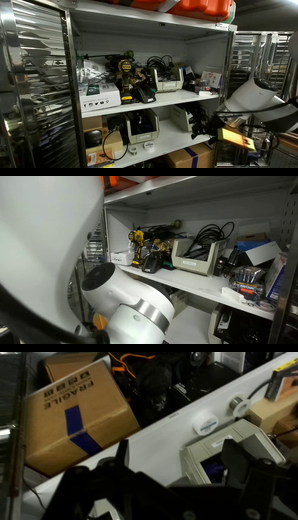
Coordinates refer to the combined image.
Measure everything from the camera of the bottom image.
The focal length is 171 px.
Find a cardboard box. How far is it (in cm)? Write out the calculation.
Location: (55, 424)
Edge pixels: (25, 443), (121, 392)
Span in the image = sqrt((121 - 25)**2 + (443 - 392)**2) = 109 px
Actual span ~ 30.7 cm
Depth = focal length * actual span / span in the image = 171 * 30.7 / 109 = 48.2 cm
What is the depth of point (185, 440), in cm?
50.0
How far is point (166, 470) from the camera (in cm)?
57.0
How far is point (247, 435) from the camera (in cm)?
46.4
